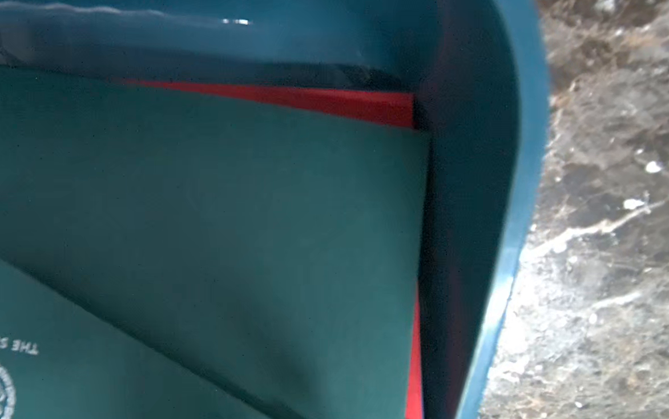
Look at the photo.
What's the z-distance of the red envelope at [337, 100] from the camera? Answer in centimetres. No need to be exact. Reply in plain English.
I'd say 12 centimeters.
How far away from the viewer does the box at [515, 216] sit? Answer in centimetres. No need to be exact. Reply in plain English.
Depth: 9 centimeters.
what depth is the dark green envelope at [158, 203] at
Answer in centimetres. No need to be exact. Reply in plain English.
The depth is 10 centimeters.
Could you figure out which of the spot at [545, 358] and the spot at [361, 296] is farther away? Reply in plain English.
The spot at [545, 358] is deeper.
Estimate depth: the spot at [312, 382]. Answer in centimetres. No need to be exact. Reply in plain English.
9 centimeters.
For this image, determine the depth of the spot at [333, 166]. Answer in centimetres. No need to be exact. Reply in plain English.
It's 11 centimeters away.
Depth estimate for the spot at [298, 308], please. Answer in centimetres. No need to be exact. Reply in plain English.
It's about 9 centimeters away.
